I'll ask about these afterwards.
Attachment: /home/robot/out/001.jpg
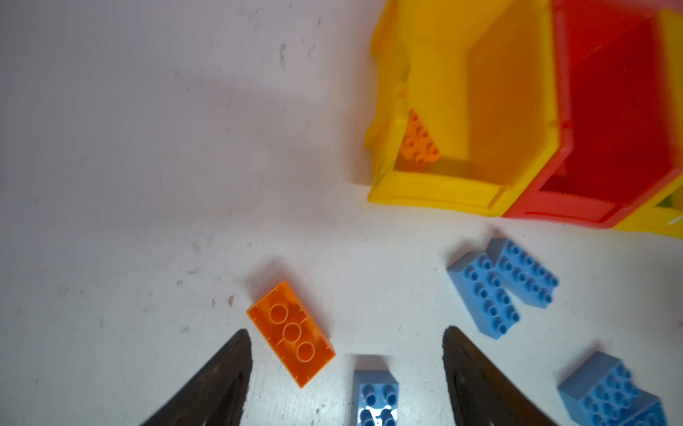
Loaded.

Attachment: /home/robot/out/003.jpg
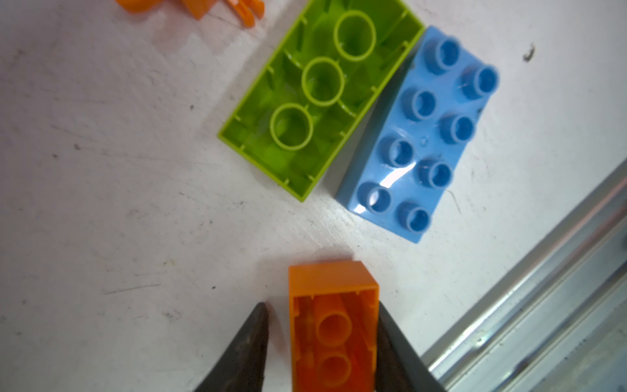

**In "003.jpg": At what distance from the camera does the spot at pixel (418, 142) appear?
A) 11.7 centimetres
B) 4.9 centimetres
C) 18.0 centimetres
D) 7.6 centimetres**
D

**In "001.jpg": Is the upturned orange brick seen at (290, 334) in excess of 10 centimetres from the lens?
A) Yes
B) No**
A

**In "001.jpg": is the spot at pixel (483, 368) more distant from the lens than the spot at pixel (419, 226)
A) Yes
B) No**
B

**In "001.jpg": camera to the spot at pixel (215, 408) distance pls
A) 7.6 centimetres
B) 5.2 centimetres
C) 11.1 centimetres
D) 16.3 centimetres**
A

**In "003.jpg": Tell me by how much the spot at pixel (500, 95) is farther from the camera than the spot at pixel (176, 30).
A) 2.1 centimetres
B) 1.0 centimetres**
A

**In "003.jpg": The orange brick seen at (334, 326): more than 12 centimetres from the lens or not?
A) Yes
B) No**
B

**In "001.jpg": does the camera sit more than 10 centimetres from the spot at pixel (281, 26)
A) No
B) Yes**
B

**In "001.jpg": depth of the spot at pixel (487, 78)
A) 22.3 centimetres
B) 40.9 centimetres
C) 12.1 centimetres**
A

